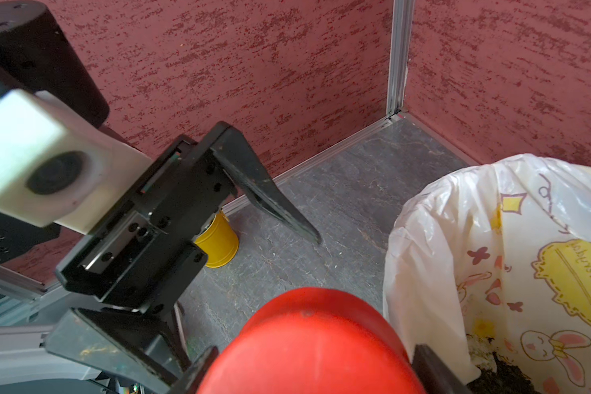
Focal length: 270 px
Does the white bag located at <527, 259> lie on the left-hand or right-hand side of the gripper? Format: JSON
Answer:
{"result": "right"}
